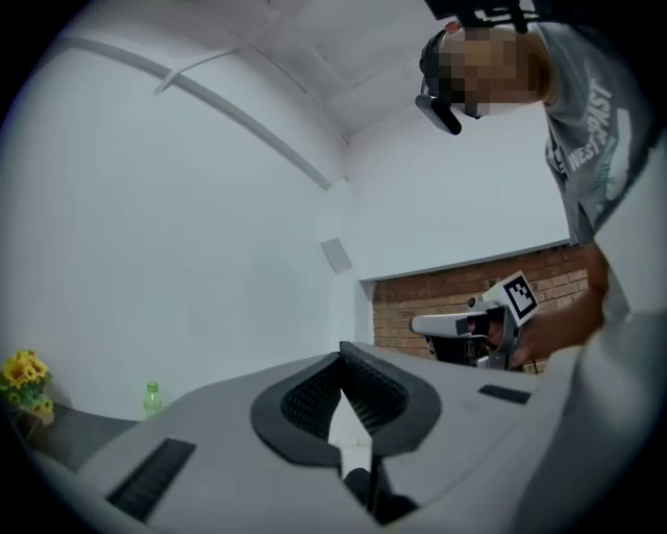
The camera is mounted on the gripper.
<question>Does the point at (213, 304) appear closer to the camera than the point at (379, 205) in this picture? Write 1 for yes and 0 for no.</question>
<answer>1</answer>
<question>Which is nearer in depth, the point at (265, 241) or the point at (295, 185)?</question>
<answer>point at (265, 241)</answer>
<question>When you look at this picture and think about how far things are from the camera, which would you say is nearer, the point at (233, 180) or the point at (374, 239)?</question>
<answer>point at (233, 180)</answer>
<question>Along the viewing direction, how far away is the point at (372, 243) in mm? Leave out the unit.</question>
<answer>1005</answer>
